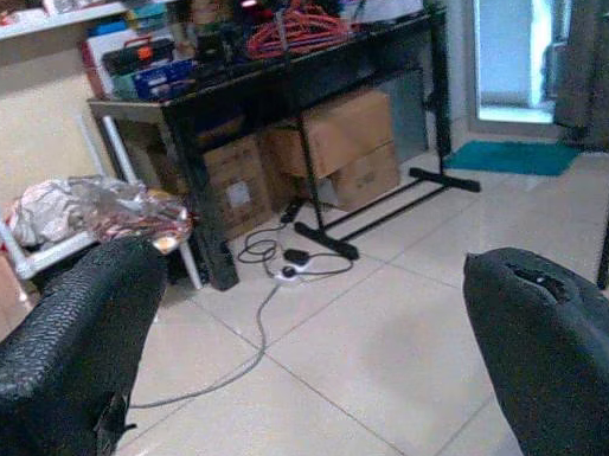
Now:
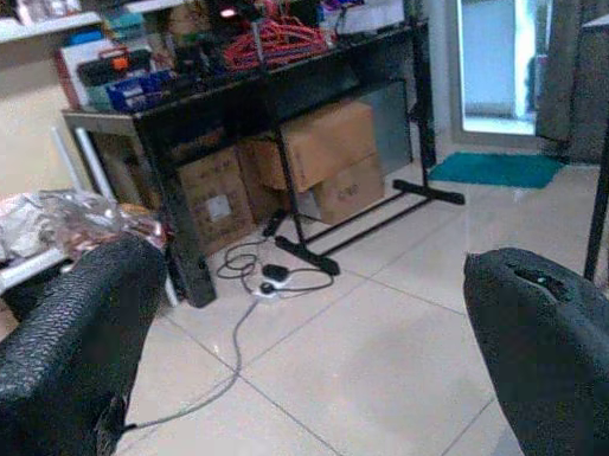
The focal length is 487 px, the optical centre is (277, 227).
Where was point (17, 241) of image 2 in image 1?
[46, 225]
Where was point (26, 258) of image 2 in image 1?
[55, 243]
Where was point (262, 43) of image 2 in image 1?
[286, 32]
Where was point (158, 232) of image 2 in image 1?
[184, 217]
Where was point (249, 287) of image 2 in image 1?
[271, 271]
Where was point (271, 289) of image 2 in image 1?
[293, 273]
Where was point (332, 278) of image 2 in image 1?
[351, 263]
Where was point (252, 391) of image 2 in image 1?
[278, 368]
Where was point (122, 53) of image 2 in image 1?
[146, 43]
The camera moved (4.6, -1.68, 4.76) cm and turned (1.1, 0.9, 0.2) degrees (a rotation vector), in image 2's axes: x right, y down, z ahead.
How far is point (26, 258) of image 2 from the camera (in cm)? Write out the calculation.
Match in image 1: (55, 243)
Lens distortion: small
Without the rotation = (55, 243) rotated by (-1.1, -0.9, -0.2) degrees = (46, 253)
Parallax in x = 46 − 26 = 20 px
Pixels from centre = 46 − 277 = -231 px
Depth = (focal length × move right − pixels from centre × move ahead) / parallax = (487 × 4.6 − (-231) × 4.76) / 20 = (2240.2 − (-1099.56)) / 20 = 3339.76 / 20 = 167.0 cm
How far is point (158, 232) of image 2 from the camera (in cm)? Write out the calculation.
Match in image 1: (184, 217)
Lens distortion: small
Without the rotation = (184, 217) rotated by (-1.1, -0.9, -0.2) degrees = (176, 227)
Parallax in x = 176 − 158 = 18 px
Pixels from centre = 176 − 277 = -101 px
Depth = (focal length × move right − pixels from centre × move ahead) / parallax = (487 × 4.6 − (-101) × 4.76) / 18 = (2240.2 − (-480.76)) / 18 = 2720.96 / 18 = 151.2 cm
